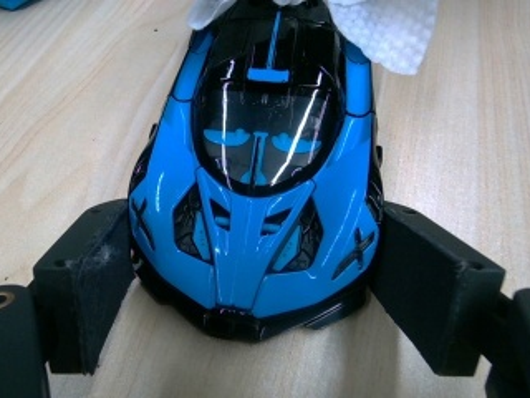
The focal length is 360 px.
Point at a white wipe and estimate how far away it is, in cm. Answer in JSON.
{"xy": [386, 25], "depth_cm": 11.2}
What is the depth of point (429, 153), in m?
0.124
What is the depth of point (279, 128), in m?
0.089
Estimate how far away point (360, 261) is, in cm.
8.0
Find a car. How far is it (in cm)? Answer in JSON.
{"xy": [255, 194], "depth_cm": 8.4}
